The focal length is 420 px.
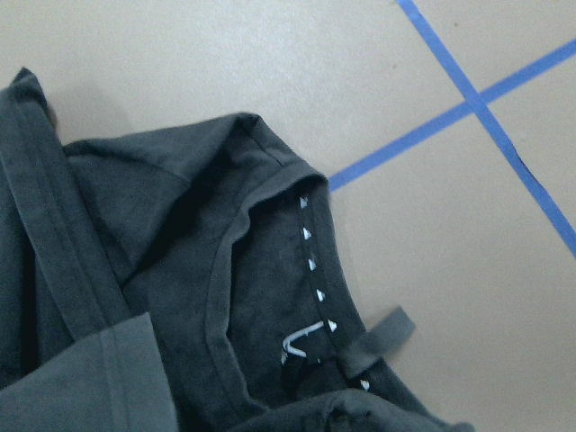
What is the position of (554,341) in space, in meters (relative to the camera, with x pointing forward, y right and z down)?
(0.257, 0.164, 0.079)

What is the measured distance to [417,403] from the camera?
0.248 meters

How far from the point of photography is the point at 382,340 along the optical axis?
0.256 metres

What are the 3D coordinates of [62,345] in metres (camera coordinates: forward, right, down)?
(0.257, -0.140, 0.081)

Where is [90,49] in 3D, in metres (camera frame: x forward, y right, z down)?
(0.306, -0.146, -0.121)

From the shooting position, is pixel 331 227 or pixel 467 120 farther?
pixel 467 120

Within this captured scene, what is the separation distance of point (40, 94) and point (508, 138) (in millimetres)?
331

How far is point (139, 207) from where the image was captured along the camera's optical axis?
0.272 metres

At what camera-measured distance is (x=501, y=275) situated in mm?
265

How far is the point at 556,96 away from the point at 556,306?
14.4 cm

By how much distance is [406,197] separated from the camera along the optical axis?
27.7cm

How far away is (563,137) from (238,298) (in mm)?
245

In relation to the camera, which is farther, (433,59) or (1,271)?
(433,59)

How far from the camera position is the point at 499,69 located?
0.294 meters

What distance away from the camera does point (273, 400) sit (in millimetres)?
251

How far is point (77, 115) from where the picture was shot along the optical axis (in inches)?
11.62

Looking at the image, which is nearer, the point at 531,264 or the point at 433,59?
the point at 531,264

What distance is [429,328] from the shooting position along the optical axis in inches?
10.22

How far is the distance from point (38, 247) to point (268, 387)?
0.553 ft

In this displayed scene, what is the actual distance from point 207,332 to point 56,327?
95mm

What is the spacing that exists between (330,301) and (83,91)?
0.751 ft
